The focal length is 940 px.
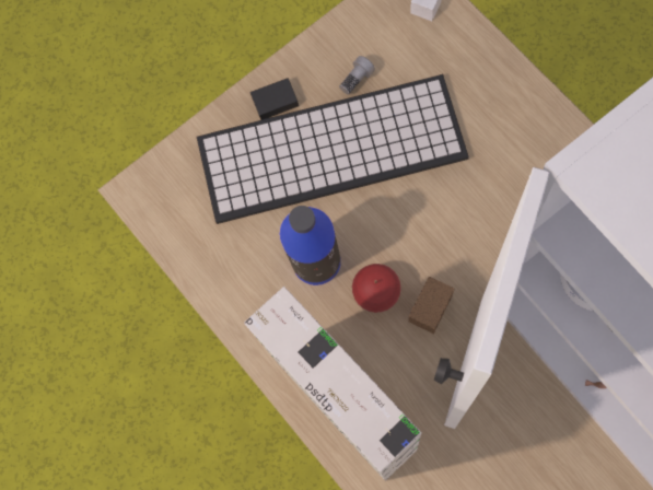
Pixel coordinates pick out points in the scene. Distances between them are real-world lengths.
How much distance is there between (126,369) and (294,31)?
844mm

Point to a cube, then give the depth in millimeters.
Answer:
(426,1), 1323 millimeters

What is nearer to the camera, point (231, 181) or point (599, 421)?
point (599, 421)

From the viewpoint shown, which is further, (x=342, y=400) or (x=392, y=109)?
(x=392, y=109)

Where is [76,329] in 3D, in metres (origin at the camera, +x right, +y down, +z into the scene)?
(-0.527, 0.179, 2.001)

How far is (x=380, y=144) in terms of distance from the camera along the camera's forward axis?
1.287 meters

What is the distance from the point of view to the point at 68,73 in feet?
7.107

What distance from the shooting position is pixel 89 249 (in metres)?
2.047

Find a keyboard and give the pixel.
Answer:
(330, 149)

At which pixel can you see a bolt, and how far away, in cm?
(357, 74), 131.0 cm

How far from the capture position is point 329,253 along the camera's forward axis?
1149mm

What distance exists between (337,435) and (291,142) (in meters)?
0.404

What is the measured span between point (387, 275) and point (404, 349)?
0.105 m

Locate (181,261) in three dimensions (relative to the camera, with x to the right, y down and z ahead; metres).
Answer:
(-0.197, 0.023, 1.281)

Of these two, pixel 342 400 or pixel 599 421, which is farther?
pixel 599 421

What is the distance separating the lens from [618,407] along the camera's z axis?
3.838 feet

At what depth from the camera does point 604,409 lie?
3.841 feet

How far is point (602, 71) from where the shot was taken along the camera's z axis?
81.48 inches

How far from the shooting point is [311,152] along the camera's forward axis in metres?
1.292

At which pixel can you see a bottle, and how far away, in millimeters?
(311,245), 1109 millimeters

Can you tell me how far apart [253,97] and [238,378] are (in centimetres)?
79.6
